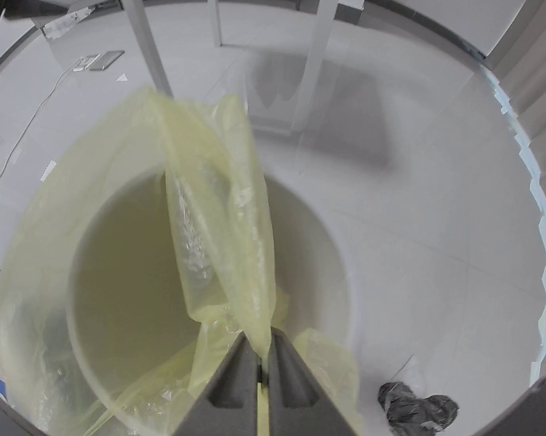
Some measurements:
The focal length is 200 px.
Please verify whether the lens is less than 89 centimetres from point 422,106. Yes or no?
Yes.

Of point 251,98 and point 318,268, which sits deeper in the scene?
Point 251,98.

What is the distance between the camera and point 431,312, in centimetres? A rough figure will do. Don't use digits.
Thirty-six centimetres.

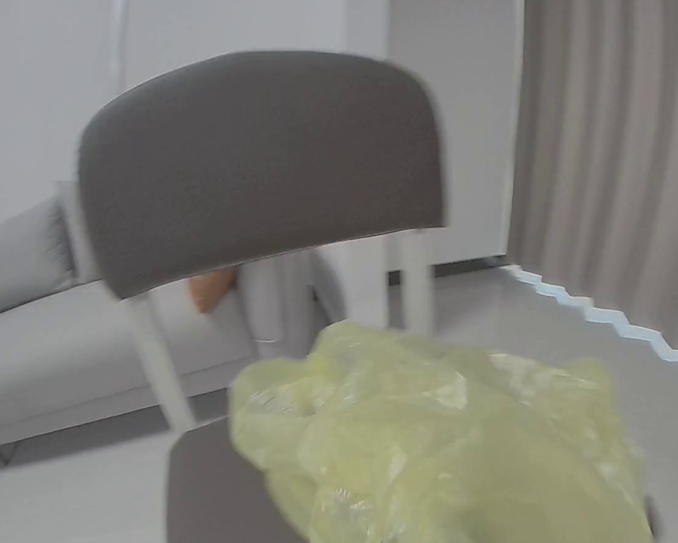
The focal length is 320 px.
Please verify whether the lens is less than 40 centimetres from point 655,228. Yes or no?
No.

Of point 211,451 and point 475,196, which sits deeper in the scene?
Point 475,196.

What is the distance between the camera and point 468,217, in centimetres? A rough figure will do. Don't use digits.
One hundred seventy-eight centimetres.

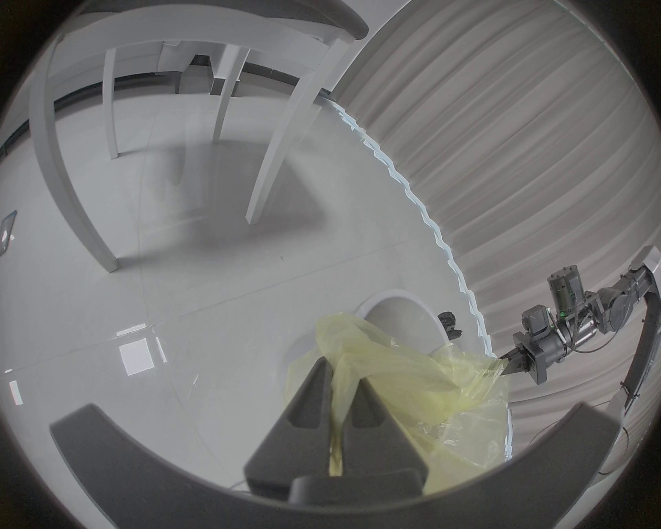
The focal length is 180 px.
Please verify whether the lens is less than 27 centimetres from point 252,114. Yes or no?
No.

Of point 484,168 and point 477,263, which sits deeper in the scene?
Point 477,263.

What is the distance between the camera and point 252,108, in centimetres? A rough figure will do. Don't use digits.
Sixty-seven centimetres.

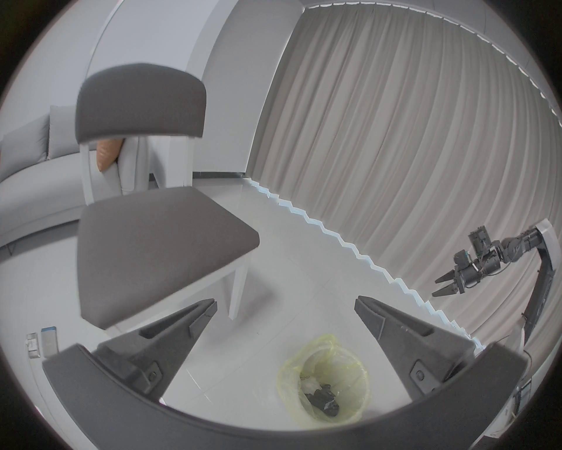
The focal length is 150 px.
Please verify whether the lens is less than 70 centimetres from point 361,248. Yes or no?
No.

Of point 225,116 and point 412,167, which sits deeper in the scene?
Point 225,116.

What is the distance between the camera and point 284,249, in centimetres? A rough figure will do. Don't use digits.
One hundred eight centimetres.

